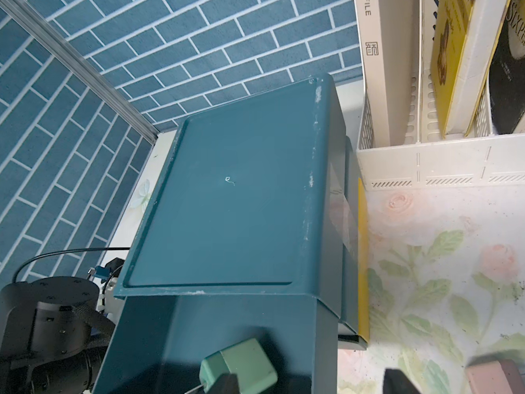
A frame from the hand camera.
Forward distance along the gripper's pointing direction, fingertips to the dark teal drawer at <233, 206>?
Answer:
~5.8in
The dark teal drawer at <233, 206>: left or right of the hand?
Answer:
left
